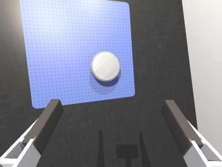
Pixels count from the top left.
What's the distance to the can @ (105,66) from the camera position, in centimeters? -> 30.4 centimeters
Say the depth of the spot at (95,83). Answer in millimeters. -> 334 millimeters
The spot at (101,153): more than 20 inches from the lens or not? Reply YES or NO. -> NO
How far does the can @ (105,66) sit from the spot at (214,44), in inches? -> 20.4 inches
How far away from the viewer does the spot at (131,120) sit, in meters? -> 0.368 meters
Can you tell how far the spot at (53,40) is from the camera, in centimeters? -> 30.1 centimeters
